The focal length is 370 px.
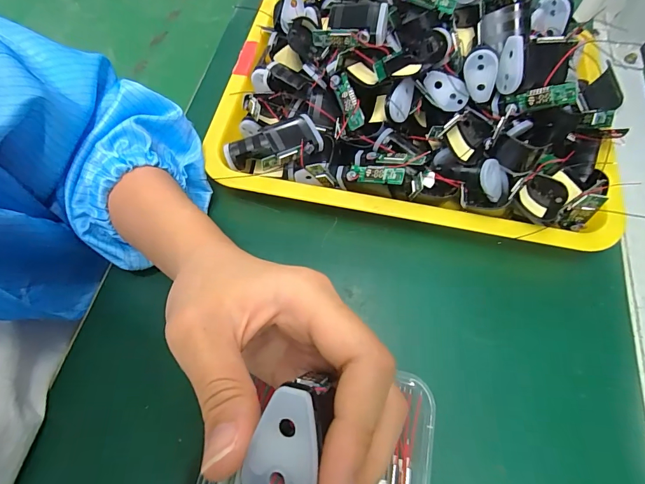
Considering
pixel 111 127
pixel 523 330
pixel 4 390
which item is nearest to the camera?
pixel 4 390

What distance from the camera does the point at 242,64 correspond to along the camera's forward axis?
34.1 cm

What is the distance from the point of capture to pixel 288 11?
33.8 centimetres

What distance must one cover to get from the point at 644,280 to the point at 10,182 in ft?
1.45

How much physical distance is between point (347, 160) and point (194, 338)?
194mm

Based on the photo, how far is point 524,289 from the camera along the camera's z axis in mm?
288

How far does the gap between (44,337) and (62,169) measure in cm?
12.5

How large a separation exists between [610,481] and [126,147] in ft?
1.25

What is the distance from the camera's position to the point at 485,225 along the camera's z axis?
0.896 ft

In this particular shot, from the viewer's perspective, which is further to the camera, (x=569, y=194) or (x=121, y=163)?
(x=569, y=194)

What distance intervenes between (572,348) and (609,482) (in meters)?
0.08

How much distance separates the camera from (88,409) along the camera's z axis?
0.26 meters

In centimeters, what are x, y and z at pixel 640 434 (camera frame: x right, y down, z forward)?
(20.8, 12.5, 24.2)

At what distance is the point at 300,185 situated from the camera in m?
0.29

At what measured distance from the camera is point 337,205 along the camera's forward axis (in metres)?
0.28

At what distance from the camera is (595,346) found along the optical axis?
10.63 inches

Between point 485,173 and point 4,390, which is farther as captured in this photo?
point 485,173

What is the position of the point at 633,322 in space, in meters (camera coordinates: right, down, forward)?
(0.231, 0.060, 0.275)

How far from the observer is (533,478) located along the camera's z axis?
0.768ft

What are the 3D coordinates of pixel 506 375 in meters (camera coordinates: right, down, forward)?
(0.130, 0.094, 0.262)

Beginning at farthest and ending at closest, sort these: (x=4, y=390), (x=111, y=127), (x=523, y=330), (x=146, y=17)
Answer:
(x=146, y=17), (x=523, y=330), (x=111, y=127), (x=4, y=390)

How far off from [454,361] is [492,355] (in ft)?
0.09

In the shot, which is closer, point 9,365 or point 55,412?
point 9,365
